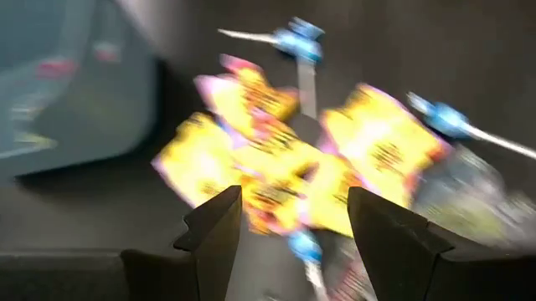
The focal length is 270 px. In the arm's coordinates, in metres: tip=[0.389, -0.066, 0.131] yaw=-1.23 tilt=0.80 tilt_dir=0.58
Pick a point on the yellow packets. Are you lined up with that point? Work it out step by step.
Yellow packets: at (285, 170)
Spot straight below the gripper: (320, 237)
Gap right in the image ≈ -0.021 m
Gap up in the image ≈ 0.047 m
Image right, in the arm's axes = (cos(yaw), sin(yaw)) = (cos(-1.23), sin(-1.23)) = (0.334, -0.942)
Image up, in the arm's axes = (-sin(yaw), cos(yaw)) = (0.942, 0.334)
Move = gap right · image right + gap up · image up = -0.021 · (0.334, -0.942) + 0.047 · (0.942, 0.334) = (0.037, 0.035) m
Target = tip + move = (0.389, -0.066) + (0.037, 0.035) = (0.426, -0.031) m
Length of the move = √(0.037² + 0.035²) = 0.051 m
Lined up (within 0.02 m)? 0.051 ≥ 0.02, so no
